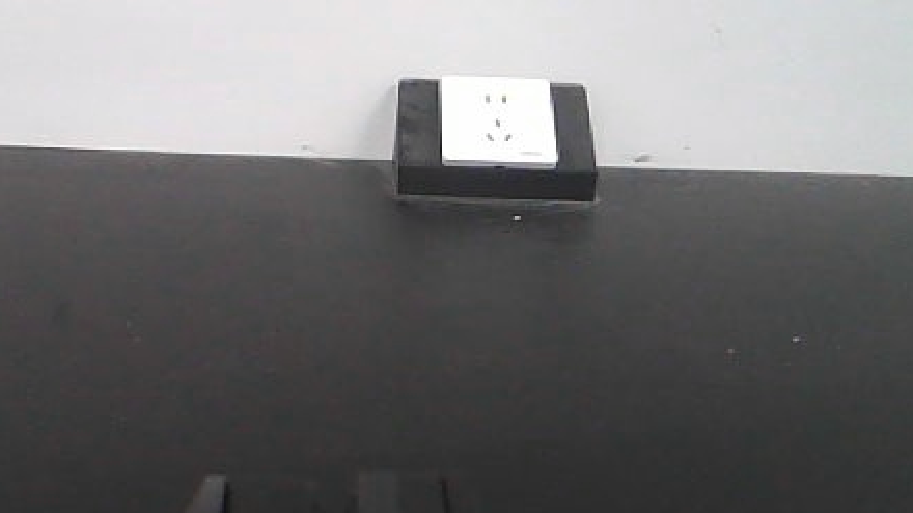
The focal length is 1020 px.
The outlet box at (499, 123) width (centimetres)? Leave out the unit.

8.6

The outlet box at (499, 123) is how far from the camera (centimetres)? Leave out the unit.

76.8

